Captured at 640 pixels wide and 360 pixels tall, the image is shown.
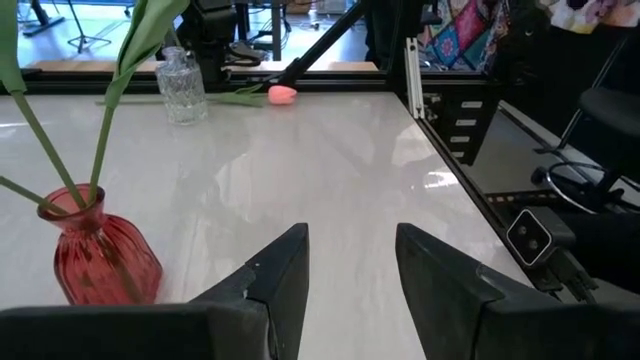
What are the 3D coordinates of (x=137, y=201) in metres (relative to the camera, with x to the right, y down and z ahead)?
(-0.216, 0.021, 0.373)

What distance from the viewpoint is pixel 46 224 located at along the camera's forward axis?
1.106ft

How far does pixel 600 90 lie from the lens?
4.544 feet

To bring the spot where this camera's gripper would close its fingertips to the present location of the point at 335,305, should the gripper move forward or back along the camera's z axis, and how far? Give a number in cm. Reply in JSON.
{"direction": "forward", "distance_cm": 17.5}

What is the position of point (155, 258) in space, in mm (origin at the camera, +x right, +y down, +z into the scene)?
(-149, 67, 286)

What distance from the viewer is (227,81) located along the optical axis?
0.611 metres

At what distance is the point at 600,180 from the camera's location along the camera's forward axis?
5.172 feet

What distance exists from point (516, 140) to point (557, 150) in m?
0.236

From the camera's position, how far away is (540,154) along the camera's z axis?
199.6 centimetres

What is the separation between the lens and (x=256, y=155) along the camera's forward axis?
0.457 metres

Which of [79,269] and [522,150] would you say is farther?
[522,150]

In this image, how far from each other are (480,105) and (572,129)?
1.776m

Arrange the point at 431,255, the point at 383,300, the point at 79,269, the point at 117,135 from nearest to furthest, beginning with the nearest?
the point at 431,255 < the point at 79,269 < the point at 383,300 < the point at 117,135

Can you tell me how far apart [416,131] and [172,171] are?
1.236 ft

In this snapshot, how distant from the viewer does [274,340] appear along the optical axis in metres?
0.062

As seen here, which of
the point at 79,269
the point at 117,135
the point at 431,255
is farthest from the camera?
the point at 117,135

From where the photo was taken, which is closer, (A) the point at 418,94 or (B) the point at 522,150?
(A) the point at 418,94

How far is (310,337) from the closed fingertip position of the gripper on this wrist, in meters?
0.186

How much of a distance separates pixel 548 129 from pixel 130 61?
8.728ft

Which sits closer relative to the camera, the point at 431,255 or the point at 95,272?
the point at 431,255

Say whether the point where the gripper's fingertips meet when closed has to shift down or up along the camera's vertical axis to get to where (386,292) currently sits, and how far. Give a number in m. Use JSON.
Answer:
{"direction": "down", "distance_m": 0.081}

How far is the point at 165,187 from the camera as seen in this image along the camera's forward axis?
39.5cm

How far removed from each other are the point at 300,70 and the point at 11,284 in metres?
0.498

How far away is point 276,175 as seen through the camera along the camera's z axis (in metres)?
0.424

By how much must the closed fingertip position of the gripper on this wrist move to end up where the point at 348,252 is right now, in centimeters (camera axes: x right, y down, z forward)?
(1.6, 5.2, 22.2)

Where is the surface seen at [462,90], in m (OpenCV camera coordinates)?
(0.292, -0.194, 0.675)

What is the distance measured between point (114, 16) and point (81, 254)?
4840 mm
